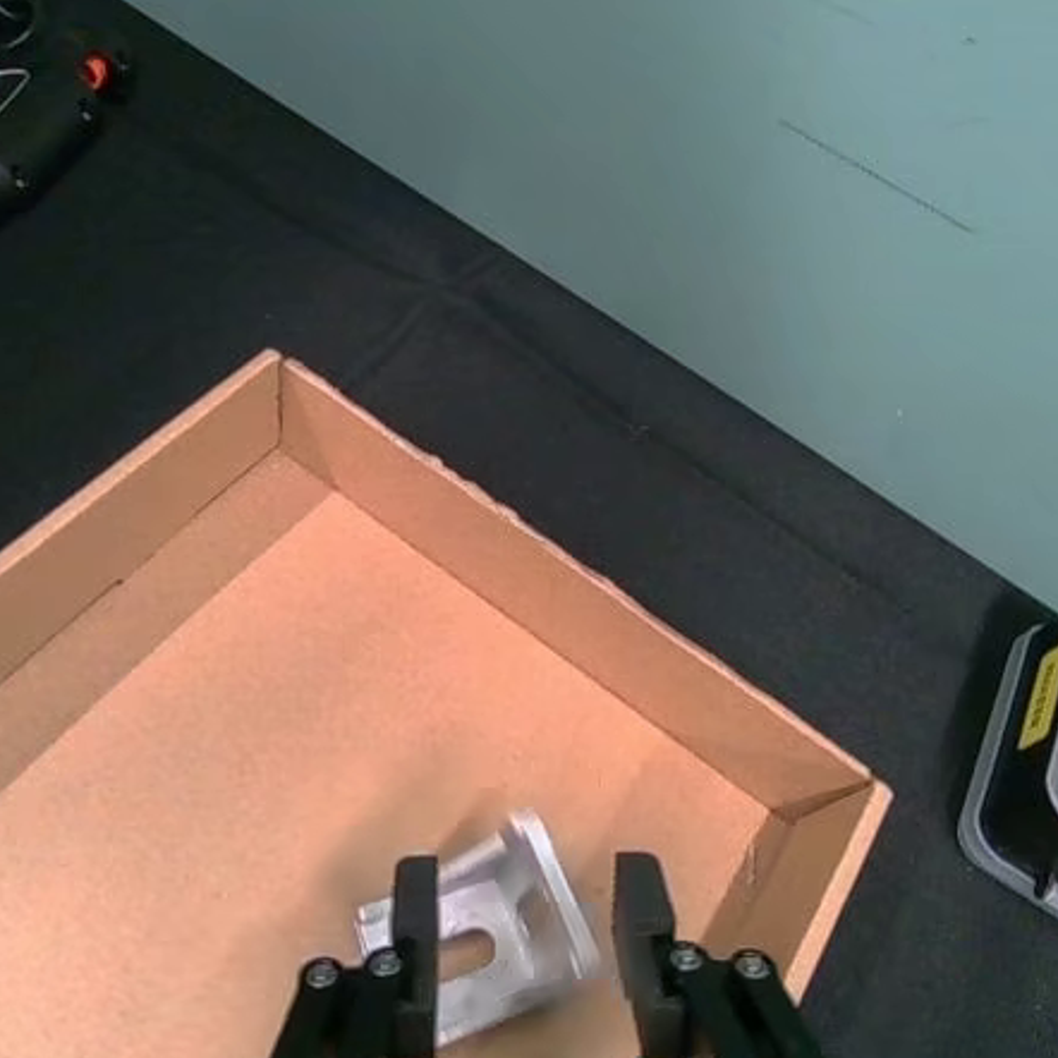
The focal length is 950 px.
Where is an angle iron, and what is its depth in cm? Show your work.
Location: (506, 941)
Edges: (456, 859), (525, 1011)
Apparent size = sqrt((525 - 456)^2 + (1011 - 859)^2) = 167 px
Real size ≈ 3.8 cm
Depth = focal length * real size / apparent size = 950 * 3.8 / 167 = 21.6 cm
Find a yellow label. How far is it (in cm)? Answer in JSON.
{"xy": [1047, 695], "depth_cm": 26.9}
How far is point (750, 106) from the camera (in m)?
0.546
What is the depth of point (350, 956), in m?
0.223
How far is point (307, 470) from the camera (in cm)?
29.2
